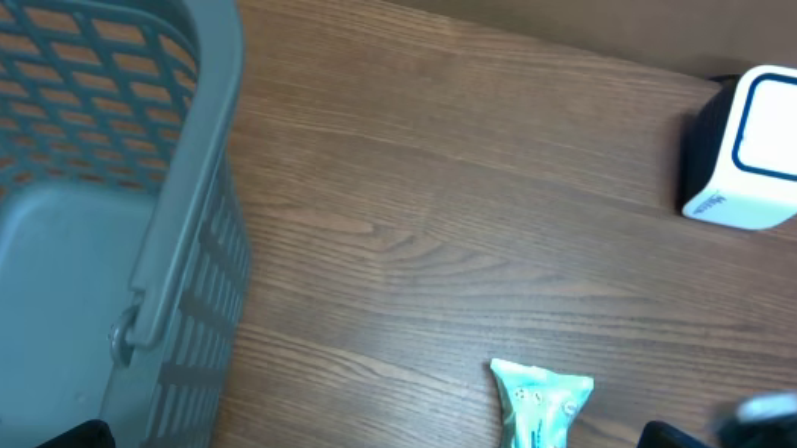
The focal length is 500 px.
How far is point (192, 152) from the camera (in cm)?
18.4
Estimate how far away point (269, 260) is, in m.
0.466
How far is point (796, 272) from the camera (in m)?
0.473
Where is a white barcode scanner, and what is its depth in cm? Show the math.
Position in the image: (761, 135)
Edge pixels: (738, 226), (777, 67)
Span in pixels = sqrt((777 - 738)**2 + (226 - 67)**2) = 164 px
Real span ~ 14.0 cm
Depth = focal length * real span / span in pixels = 500 * 14.0 / 164 = 42.7 cm
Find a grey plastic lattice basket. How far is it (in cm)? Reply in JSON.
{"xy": [66, 248], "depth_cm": 45.5}
